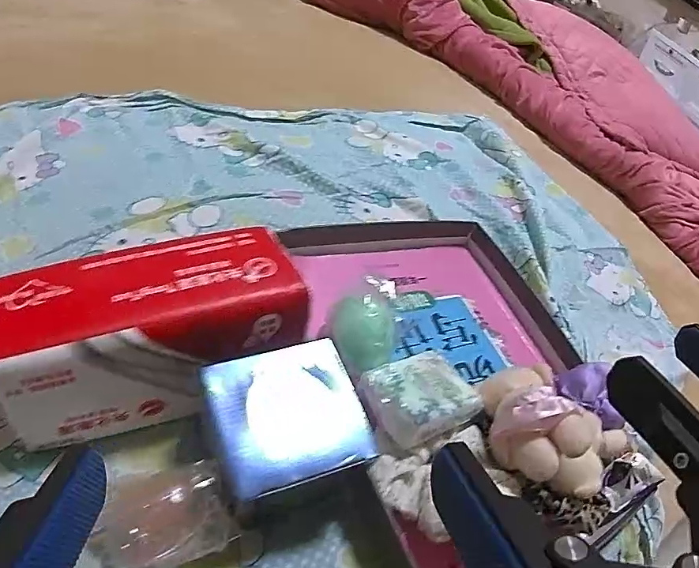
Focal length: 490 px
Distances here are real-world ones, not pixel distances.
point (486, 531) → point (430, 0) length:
1.101 m
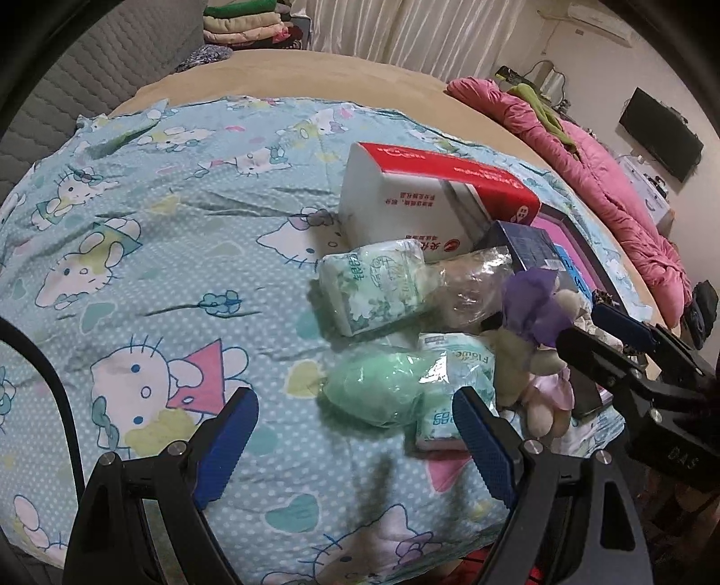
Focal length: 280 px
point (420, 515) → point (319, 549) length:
0.062 m
